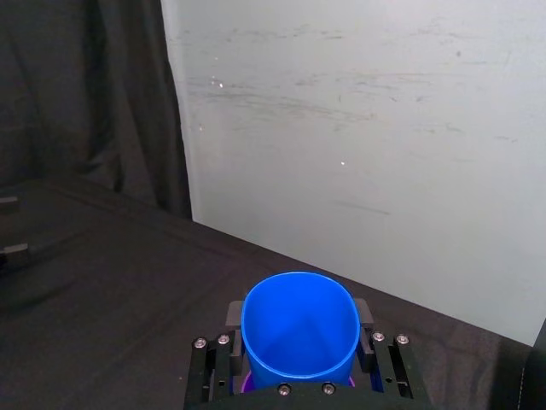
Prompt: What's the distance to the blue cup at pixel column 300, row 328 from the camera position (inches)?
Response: That's 7.5in.

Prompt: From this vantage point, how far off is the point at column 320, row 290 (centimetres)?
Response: Somewhere near 18.2cm.

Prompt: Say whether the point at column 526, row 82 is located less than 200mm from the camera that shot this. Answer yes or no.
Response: no

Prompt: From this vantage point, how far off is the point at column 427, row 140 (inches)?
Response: I'd say 22.7in.

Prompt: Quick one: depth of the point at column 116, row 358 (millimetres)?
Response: It's about 316mm away.

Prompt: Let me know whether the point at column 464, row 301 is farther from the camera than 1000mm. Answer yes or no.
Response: no

